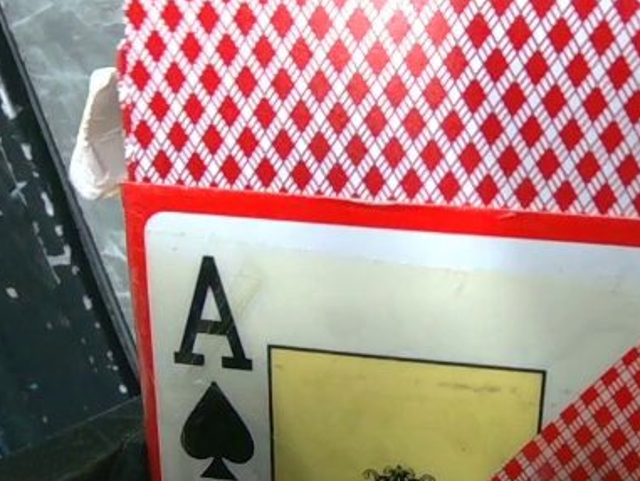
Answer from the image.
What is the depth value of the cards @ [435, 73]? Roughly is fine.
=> about 3 in
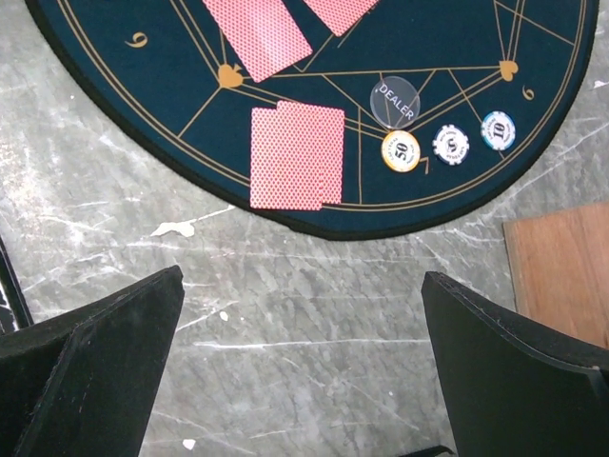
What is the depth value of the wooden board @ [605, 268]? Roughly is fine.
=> about 17 in
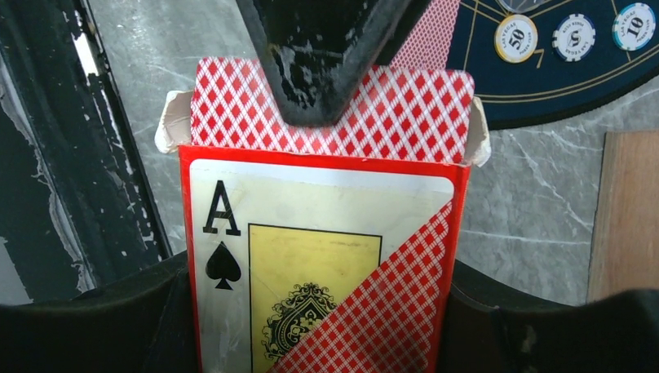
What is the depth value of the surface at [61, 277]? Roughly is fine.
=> about 12 in
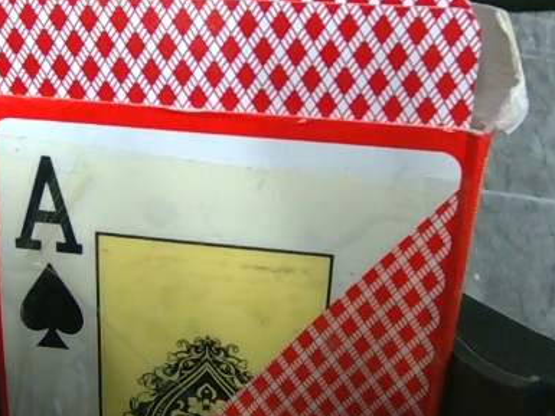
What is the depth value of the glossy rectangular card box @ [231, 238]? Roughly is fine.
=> about 3 in
